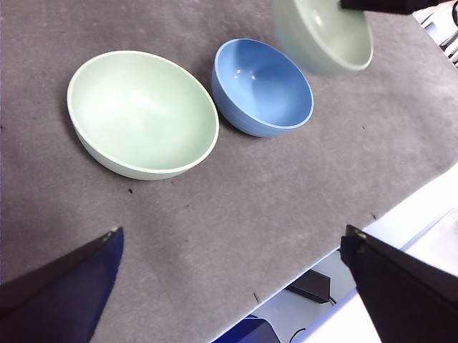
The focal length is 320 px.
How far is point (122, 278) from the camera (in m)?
0.277
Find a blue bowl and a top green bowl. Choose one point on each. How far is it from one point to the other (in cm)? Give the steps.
Blue bowl: pixel (261, 91), depth ≈ 45.8 cm
Top green bowl: pixel (144, 117), depth ≈ 35.6 cm
Offset across the image ≈ 14.7 cm
Depth offset = 45.8 − 35.6 = 10.2 cm
Straight-line distance = √(offset across the image² + depth offset²) = √(14.7² + 10.2²) = 17.9 cm
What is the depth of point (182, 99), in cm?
35.9
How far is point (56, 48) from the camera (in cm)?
35.8
